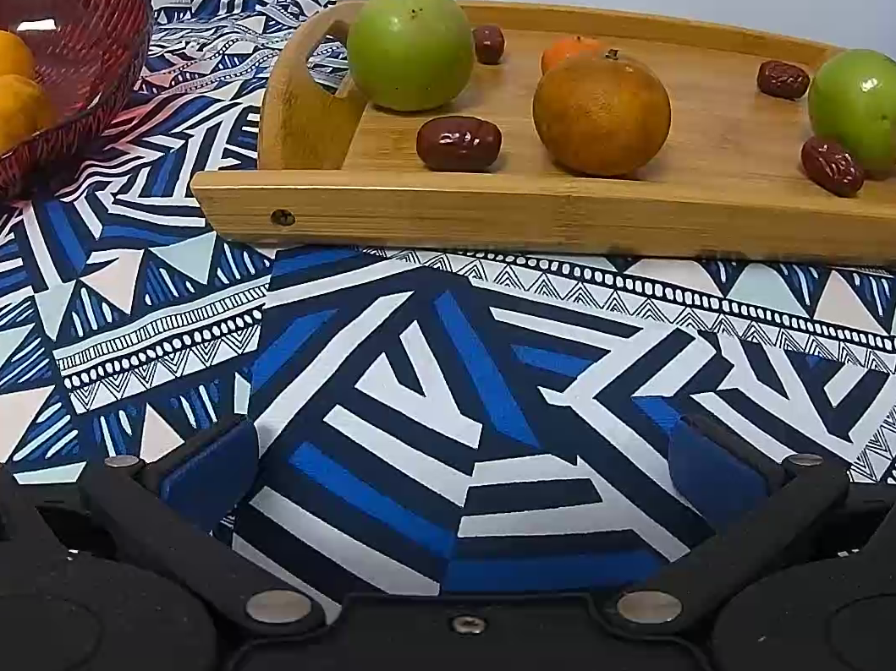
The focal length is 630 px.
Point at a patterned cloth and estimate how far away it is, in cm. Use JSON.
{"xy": [463, 419], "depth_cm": 16.2}
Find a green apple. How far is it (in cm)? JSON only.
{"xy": [862, 99], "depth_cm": 23.0}
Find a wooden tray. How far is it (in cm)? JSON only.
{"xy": [674, 217], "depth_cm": 19.9}
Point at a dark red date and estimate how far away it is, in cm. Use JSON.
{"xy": [463, 144], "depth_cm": 22.7}
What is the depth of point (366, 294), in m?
0.198
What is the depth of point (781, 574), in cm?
6.0
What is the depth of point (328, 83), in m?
0.291
